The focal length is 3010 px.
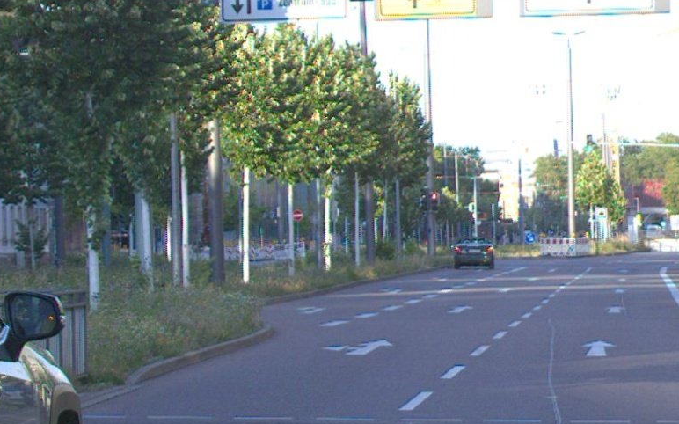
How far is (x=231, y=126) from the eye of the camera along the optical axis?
6359cm

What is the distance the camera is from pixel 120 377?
30081mm

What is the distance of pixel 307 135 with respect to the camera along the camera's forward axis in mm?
73642

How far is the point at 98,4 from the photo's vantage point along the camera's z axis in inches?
1743

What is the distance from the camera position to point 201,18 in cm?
4441

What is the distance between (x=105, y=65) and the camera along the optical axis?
1704 inches

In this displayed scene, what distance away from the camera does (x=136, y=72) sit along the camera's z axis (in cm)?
4323

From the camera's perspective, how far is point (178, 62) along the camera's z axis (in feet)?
144
